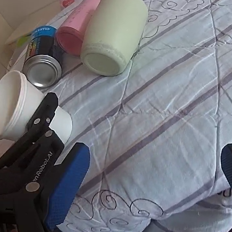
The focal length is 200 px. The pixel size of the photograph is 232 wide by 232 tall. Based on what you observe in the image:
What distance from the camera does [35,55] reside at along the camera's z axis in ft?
0.89

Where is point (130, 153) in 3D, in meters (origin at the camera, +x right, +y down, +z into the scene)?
(0.013, 0.035, 0.186)

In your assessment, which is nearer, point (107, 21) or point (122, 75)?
point (107, 21)

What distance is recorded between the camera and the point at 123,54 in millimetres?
226

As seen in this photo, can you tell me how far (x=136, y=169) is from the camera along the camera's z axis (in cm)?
17.6

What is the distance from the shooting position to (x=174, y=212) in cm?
16.5

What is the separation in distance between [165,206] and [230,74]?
0.474ft

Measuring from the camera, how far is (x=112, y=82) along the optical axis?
0.25 metres

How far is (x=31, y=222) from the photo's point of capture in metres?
0.06

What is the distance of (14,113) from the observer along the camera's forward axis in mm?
165

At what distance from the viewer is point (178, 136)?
172 millimetres

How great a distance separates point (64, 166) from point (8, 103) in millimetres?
124

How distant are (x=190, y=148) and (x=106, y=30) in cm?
16.2

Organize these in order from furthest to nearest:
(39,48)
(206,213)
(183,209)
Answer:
(39,48) > (206,213) > (183,209)

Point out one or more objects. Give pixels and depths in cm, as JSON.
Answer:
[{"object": "pink jar", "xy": [79, 24], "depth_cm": 27.2}, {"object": "black can", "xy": [43, 60], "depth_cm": 27.5}, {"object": "round table", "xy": [191, 83], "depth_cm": 19.3}, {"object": "pale green cup", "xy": [113, 31], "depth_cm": 22.0}]

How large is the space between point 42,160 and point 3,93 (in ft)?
0.32

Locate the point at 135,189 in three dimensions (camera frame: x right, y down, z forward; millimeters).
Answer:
(15, 66, 169)

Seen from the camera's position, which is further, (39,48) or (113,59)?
(39,48)
